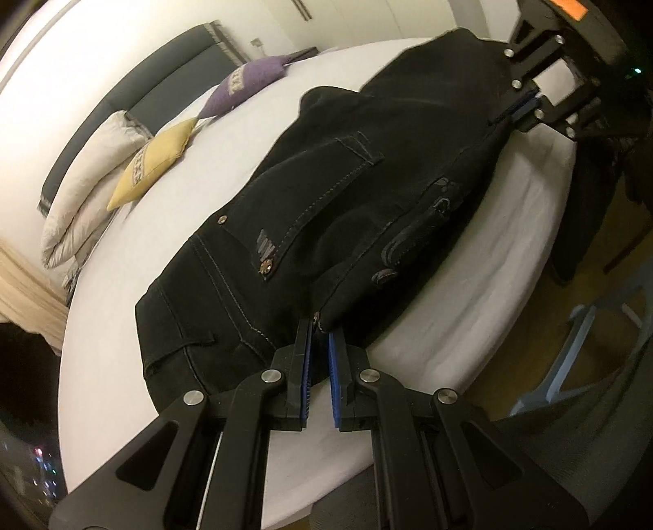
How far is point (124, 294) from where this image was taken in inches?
17.99

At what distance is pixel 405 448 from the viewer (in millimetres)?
47

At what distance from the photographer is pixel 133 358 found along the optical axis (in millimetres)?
315

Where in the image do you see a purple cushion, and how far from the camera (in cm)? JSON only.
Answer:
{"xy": [245, 82], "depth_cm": 88.4}

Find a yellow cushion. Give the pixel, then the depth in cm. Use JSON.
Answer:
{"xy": [151, 167], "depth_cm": 81.8}

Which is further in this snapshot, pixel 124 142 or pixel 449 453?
pixel 124 142

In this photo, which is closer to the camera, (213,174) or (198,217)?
(198,217)

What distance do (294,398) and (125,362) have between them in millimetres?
448

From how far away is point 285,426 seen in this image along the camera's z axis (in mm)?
64

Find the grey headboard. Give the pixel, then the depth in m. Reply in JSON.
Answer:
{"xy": [143, 102], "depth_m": 1.316}

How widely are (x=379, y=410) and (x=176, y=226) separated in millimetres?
544

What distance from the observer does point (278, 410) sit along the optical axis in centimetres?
6.6

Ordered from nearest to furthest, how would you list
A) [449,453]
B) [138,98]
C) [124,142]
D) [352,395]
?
1. [449,453]
2. [352,395]
3. [124,142]
4. [138,98]

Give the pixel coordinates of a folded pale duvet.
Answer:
[86,175]

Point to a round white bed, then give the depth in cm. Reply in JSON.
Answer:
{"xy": [212, 160], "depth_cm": 60.6}

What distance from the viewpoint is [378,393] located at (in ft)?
0.226

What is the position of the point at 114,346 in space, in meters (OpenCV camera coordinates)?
(-0.438, 0.171, 0.373)

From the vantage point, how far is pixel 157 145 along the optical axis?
854 millimetres

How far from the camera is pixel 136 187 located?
83.7 cm

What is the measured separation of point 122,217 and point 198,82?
133.4 centimetres

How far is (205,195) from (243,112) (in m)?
0.527

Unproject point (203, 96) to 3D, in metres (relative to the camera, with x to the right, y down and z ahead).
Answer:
(-0.908, -1.287, 1.451)
